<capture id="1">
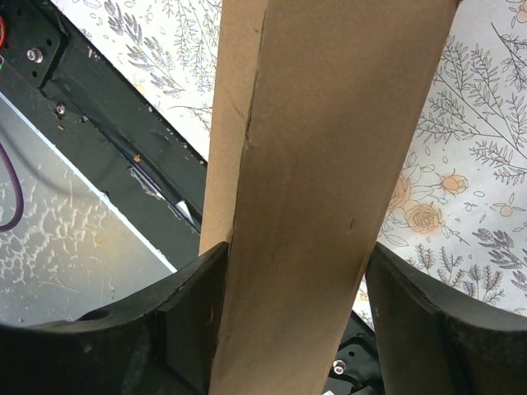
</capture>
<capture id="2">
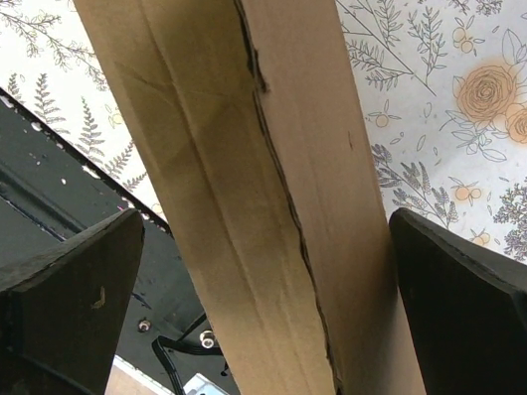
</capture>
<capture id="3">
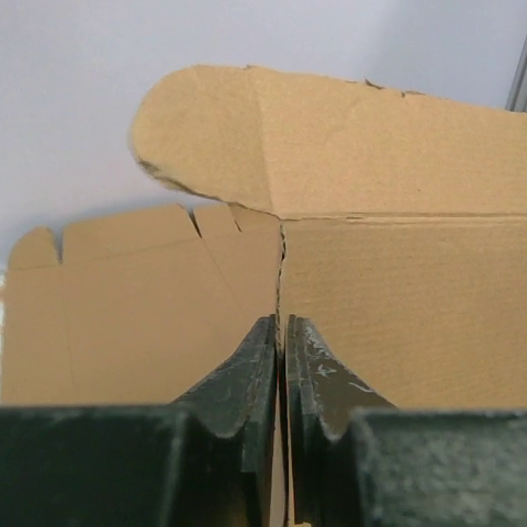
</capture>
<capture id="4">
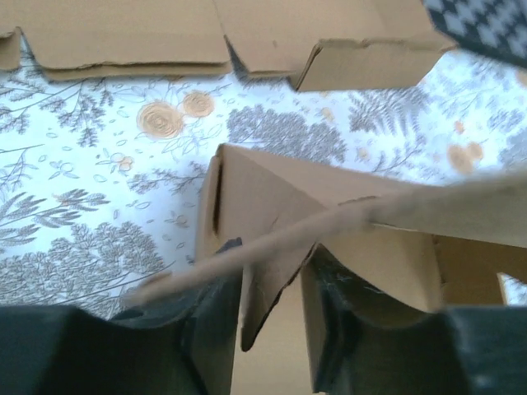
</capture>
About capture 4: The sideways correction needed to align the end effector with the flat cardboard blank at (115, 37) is 0.14 metres to the left.
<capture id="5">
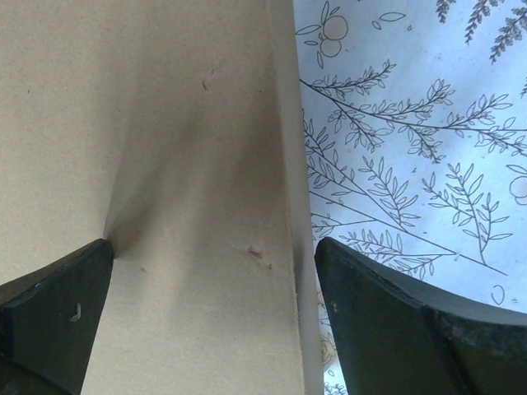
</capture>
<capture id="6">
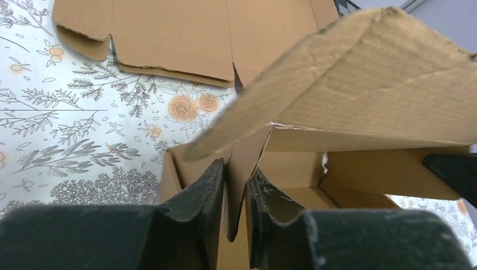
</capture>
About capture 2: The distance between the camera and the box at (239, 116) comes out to 0.10 metres.
